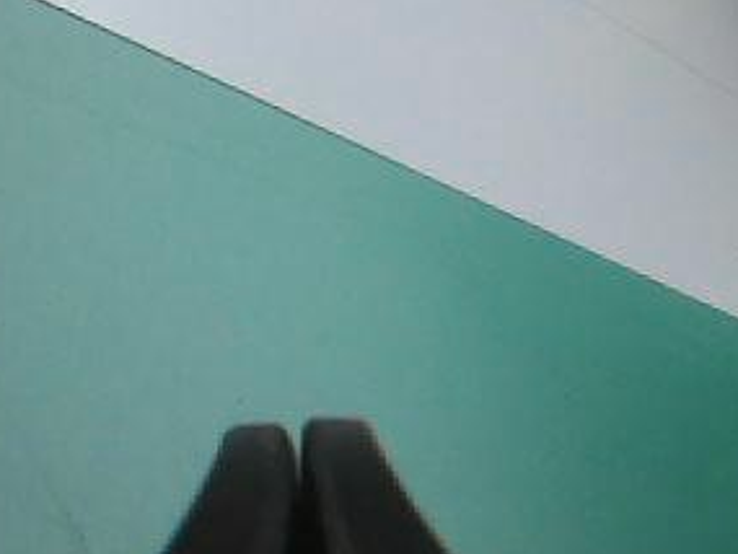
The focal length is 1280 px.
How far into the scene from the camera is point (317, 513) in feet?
0.33

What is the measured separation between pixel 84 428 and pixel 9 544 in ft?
0.20

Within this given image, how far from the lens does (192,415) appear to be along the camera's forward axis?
0.54m

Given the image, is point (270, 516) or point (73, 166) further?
point (73, 166)

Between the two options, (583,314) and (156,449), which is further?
(583,314)

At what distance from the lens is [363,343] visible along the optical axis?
649 millimetres

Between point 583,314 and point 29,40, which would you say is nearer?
point 29,40

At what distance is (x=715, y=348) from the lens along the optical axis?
94.9cm

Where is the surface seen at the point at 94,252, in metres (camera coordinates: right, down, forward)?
(-0.118, -0.010, 0.543)

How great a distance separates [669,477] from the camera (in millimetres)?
811

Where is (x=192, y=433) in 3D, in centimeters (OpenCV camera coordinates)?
(-7.4, 6.5, 53.7)

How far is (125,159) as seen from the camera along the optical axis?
583mm

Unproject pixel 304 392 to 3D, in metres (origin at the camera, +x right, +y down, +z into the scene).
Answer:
(-0.030, 0.053, 0.600)

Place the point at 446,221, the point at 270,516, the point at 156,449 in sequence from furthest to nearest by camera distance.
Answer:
1. the point at 446,221
2. the point at 156,449
3. the point at 270,516

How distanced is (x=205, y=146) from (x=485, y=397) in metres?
0.21

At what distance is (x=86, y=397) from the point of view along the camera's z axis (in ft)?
1.66

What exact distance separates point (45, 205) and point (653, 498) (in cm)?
42.6

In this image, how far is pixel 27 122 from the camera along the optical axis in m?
0.55

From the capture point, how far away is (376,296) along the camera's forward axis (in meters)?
0.68

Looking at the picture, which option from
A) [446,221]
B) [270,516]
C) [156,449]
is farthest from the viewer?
[446,221]

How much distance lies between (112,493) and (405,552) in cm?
41.8

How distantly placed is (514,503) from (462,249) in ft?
0.51

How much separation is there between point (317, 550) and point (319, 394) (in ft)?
1.68
